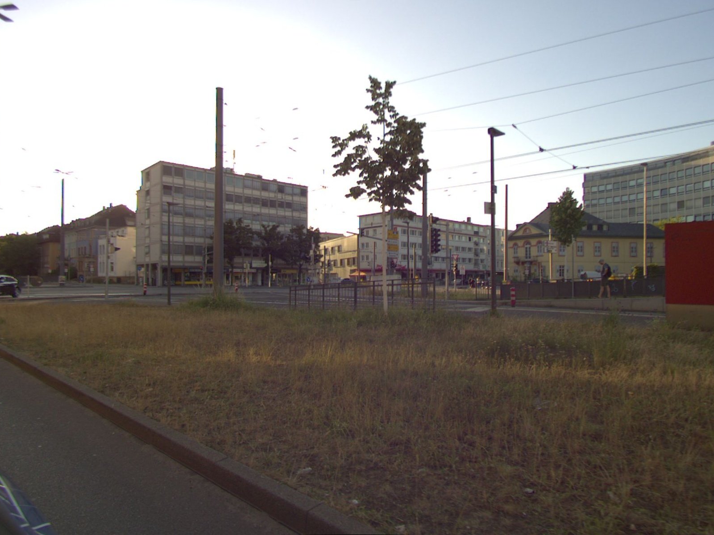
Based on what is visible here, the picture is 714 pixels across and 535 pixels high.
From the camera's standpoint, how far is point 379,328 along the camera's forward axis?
32.4 ft

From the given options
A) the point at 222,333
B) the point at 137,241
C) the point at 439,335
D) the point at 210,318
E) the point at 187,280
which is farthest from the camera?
the point at 137,241

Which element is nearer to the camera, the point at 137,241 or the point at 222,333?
the point at 222,333

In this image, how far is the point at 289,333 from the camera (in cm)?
1028

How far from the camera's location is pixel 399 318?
34.8ft

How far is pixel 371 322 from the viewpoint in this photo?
10.8m

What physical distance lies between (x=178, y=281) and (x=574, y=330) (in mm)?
75511

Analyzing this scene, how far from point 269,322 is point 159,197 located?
219 feet

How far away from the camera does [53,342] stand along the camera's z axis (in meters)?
9.16

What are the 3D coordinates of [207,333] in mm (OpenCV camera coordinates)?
(-3655, 1574, 10890)

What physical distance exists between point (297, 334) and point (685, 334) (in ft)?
24.3

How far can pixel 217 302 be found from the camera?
16.4 meters

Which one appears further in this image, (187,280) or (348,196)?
(187,280)

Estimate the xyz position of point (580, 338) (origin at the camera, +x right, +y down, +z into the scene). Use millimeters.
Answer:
(3779, 1160, 7518)

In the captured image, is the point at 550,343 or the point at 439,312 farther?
the point at 439,312

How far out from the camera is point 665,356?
624 centimetres

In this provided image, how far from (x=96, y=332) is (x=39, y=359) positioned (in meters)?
3.20

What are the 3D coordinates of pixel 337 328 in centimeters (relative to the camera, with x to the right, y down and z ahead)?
(-43, 133, 995)

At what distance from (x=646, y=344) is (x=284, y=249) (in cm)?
7388

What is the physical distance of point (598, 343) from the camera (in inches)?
282

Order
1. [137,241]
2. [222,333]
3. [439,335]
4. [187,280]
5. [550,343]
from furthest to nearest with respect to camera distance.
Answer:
[137,241] > [187,280] > [222,333] > [439,335] > [550,343]

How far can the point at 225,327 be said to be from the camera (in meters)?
12.0

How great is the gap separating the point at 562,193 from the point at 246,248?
195 feet
